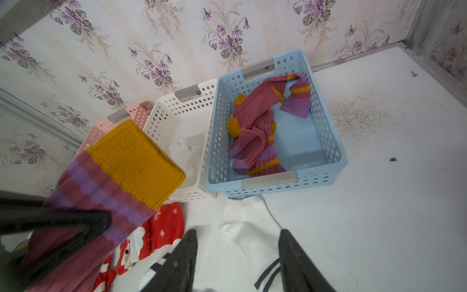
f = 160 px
Pulling the blue basket at (312,156) to centre it in the picture: is the leading edge its right or left side? Left
If you cut the picture in two and binned the half with the part of the blue basket at (312,156), which half, left or right, did you bin? Right
